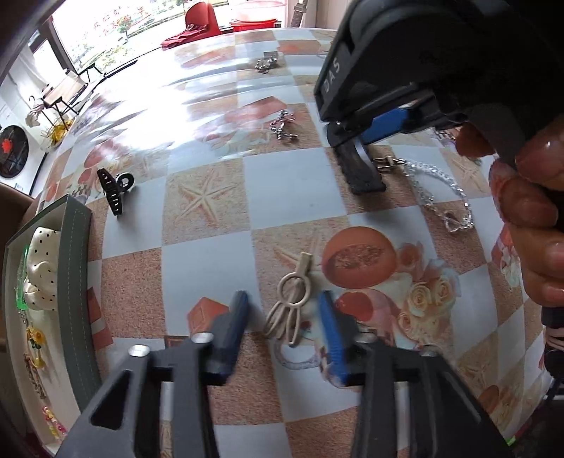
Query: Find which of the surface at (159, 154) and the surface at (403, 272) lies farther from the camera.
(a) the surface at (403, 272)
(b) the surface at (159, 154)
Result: (b) the surface at (159, 154)
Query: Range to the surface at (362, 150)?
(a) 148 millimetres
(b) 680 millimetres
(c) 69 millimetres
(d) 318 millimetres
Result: (a) 148 millimetres
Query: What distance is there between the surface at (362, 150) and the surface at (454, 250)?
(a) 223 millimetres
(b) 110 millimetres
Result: (b) 110 millimetres
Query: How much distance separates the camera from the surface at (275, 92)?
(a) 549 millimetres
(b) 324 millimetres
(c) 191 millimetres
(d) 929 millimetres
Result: (c) 191 millimetres
